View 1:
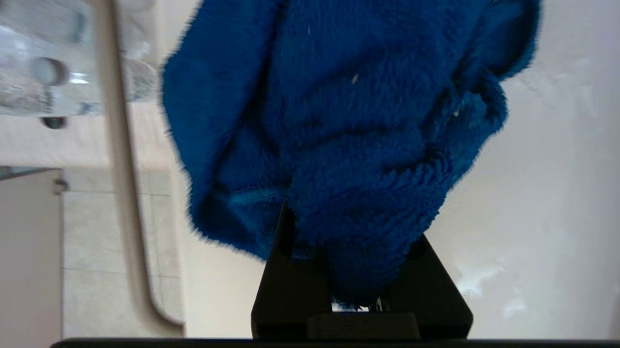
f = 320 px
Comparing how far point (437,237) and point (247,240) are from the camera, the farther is point (437,237).
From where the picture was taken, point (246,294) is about 7.4 inches away.
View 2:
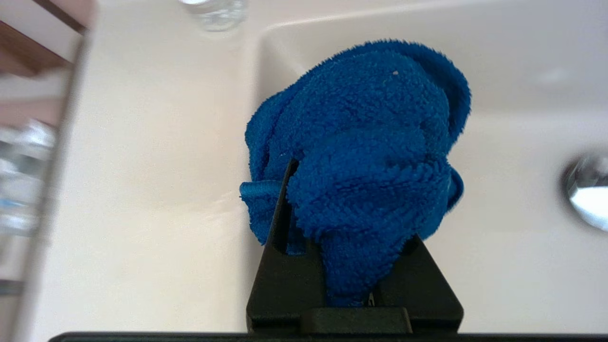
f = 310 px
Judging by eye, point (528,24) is 9.9 inches from the camera.
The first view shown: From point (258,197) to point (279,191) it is 0.3 inches.
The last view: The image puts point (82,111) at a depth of 15.4 inches.
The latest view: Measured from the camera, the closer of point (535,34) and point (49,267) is point (535,34).
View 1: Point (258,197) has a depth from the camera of 4.4 inches.
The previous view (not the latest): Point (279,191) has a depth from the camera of 4.4 inches.
